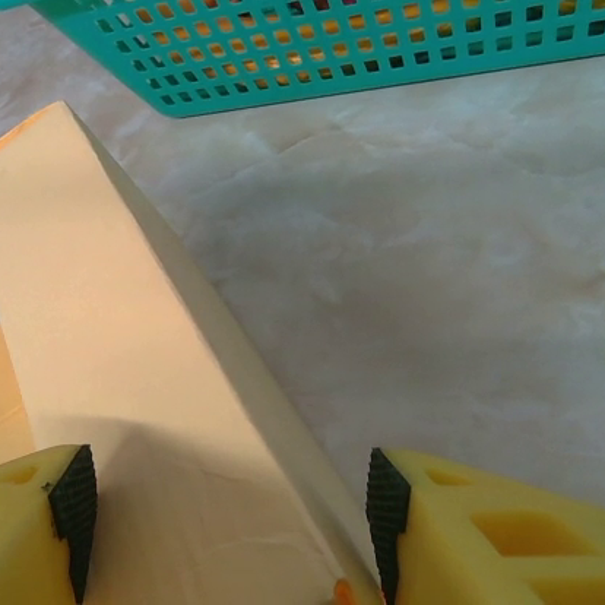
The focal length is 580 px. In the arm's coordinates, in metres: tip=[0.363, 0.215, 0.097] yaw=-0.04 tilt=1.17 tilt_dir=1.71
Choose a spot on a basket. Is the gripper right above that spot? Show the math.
Basket: pixel (259, 5)
Where the gripper would land: (236, 477)
Gap right in the image ~ 0.003 m
Gap up in the image ~ 0.189 m
Image right, in the arm's axes = (cos(yaw), sin(yaw)) = (cos(-0.04), sin(-0.04)) = (0.999, -0.040)
Image up, in the arm's axes = (-sin(yaw), cos(yaw)) = (0.040, 0.999)
Move = gap right * image right + gap up * image up = 0.003 * (0.999, -0.040) + 0.189 * (0.040, 0.999) = (0.011, 0.189) m
New position = tip + move = (0.363, 0.215) + (0.011, 0.189) = (0.374, 0.404) m
Length of the move = sqrt(0.011**2 + 0.189**2) = 0.189 m
Lined up (within 0.02 m)? 0.189 >= 0.02, so no
